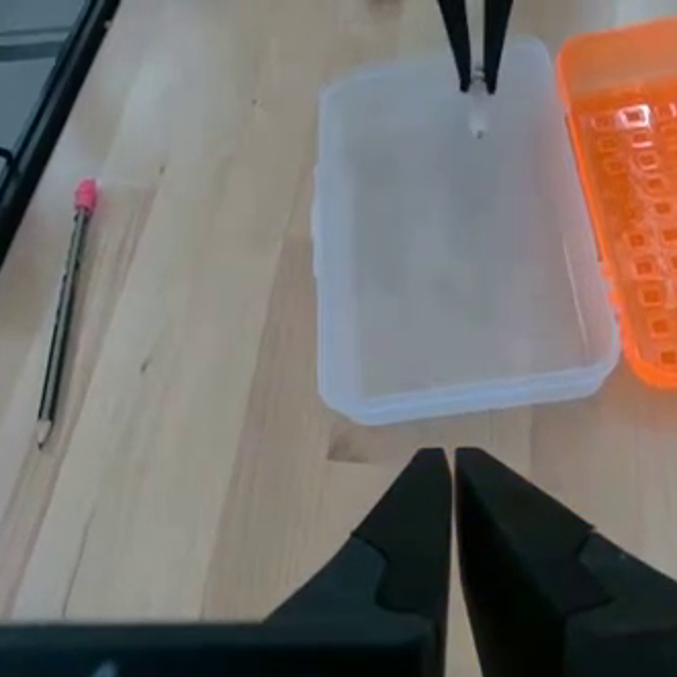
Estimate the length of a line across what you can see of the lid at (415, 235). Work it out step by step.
Actual size ~ 14.8 cm
Endpoints: (315, 249), (585, 213)
Apparent size = sqrt((585 - 315)**2 + (249 - 213)**2) = 272 px
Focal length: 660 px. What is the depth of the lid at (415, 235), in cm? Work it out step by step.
Distance = focal length * actual size / apparent size = 660 * 14.8 / 272 = 35.9 cm
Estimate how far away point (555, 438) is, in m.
0.30
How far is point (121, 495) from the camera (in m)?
0.33
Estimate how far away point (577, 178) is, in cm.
34.3
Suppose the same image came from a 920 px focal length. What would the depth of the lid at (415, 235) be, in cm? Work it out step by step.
Distance = focal length * actual size / apparent size = 920 * 14.8 / 272 = 50.1 cm
